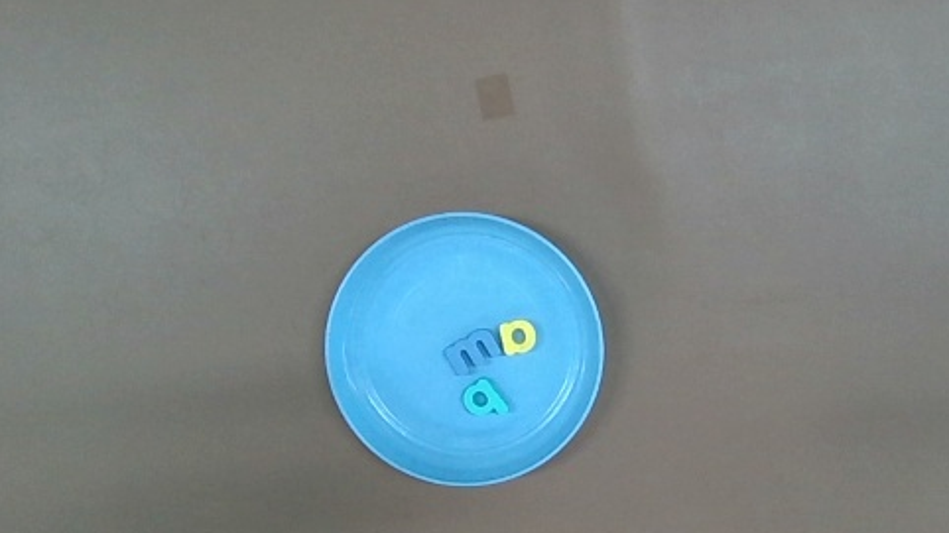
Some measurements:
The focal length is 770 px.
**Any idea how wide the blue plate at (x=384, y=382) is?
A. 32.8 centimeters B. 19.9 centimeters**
B.

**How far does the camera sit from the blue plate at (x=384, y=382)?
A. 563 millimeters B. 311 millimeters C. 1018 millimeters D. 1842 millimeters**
A.

